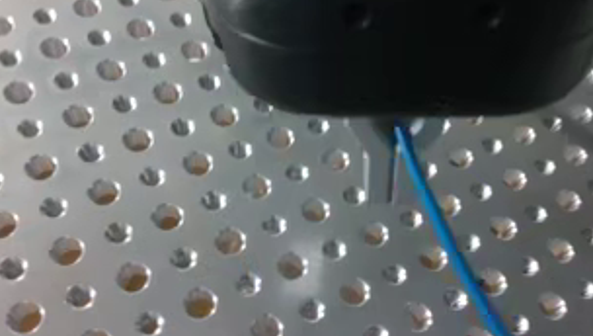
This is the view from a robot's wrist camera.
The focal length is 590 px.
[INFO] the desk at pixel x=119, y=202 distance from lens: 0.183 m
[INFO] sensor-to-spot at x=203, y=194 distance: 0.187 m
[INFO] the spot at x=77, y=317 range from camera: 0.167 m
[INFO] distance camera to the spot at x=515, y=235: 0.193 m
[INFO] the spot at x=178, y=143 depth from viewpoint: 0.194 m
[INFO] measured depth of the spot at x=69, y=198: 0.182 m
